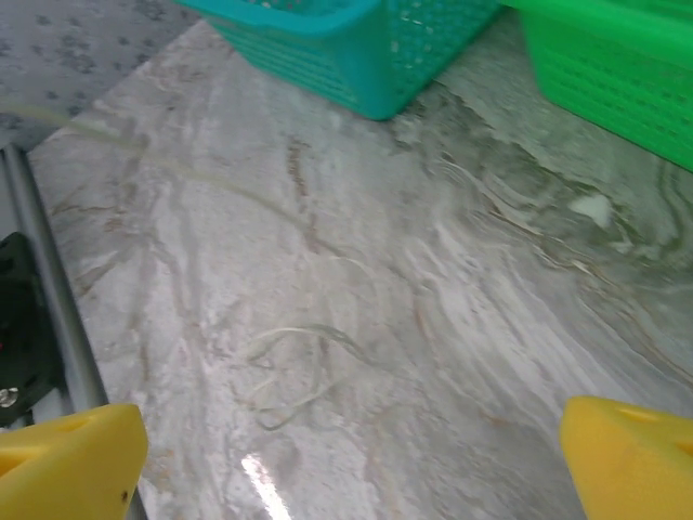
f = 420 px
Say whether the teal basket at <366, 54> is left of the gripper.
no
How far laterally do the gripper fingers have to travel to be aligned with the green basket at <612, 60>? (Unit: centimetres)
It comes to 12.1 centimetres to the right.
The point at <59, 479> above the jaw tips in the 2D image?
No.
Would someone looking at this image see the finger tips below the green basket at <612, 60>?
Yes.
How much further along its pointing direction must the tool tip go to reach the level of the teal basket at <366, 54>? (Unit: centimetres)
It's 21.2 centimetres.
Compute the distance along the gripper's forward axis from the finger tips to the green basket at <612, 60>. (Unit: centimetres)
Something like 14.4 centimetres.
